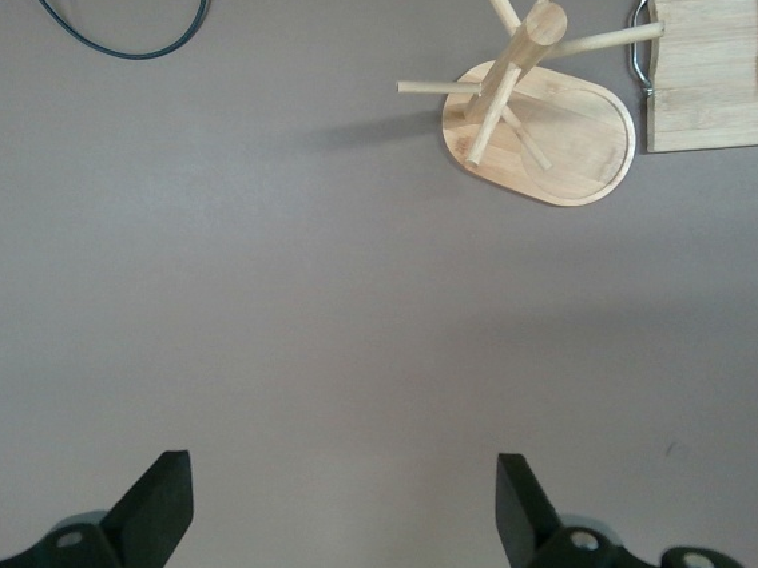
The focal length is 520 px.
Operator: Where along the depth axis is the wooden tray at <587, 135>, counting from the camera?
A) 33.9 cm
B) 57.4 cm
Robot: B)
